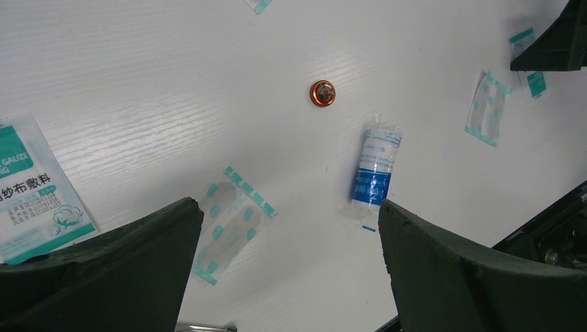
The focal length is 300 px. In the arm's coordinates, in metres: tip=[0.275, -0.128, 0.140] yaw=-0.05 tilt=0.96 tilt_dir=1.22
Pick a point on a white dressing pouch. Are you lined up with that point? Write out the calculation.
White dressing pouch: pixel (46, 220)
Spot straight below the gripper: (237, 188)
Error right in the image ≈ -0.141 m
Error up in the image ≈ -0.021 m
Image right, in the arm's axes = (cos(yaw), sin(yaw)) = (cos(-0.05), sin(-0.05)) = (0.999, -0.050)
Image up, in the arm's axes = (-sin(yaw), cos(yaw)) = (0.050, 0.999)
Move = error right × image right + error up × image up = -0.141 × (0.999, -0.050) + (-0.021) × (0.050, 0.999) = (-0.142, -0.014) m
Target = tip + move = (0.275, -0.128) + (-0.142, -0.014) = (0.133, -0.142) m
Length of the move = √((-0.142)² + (-0.014)²) = 0.143 m
Lined up (within 0.02 m)? 0.143 ≥ 0.02, so no
